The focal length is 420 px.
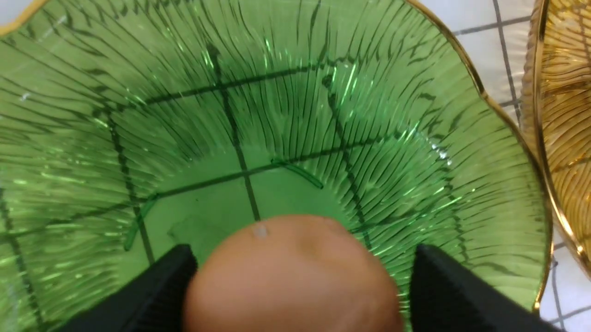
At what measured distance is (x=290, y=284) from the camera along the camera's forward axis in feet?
0.295

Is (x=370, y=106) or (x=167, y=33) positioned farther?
(x=370, y=106)

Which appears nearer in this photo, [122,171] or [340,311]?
[340,311]

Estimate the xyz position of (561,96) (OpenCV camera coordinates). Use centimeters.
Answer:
(13.2, -3.7, 21.0)

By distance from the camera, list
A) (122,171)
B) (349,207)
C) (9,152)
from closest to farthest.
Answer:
(9,152), (122,171), (349,207)

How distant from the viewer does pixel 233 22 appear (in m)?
0.164

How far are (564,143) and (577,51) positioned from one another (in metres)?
0.047

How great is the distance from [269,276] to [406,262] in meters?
0.117

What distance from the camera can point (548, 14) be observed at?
0.663ft

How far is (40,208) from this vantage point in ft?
0.514

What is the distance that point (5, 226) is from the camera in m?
0.152

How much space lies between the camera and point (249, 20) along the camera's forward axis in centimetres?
16.5

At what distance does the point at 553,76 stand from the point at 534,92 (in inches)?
1.77

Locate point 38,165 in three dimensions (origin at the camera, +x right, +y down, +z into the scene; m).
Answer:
(-0.094, -0.002, 0.153)

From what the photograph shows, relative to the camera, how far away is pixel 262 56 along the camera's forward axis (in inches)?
6.70

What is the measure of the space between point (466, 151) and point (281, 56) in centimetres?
8.7

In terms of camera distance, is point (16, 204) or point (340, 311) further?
point (16, 204)

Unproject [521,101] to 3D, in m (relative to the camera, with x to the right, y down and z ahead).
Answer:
(0.102, -0.032, 0.191)

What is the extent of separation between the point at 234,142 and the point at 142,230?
0.051 meters

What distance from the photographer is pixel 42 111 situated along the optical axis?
0.144 m

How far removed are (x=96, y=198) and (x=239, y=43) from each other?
0.083 m

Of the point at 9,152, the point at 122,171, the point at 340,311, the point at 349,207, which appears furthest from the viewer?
the point at 349,207

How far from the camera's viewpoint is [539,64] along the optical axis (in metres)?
0.177
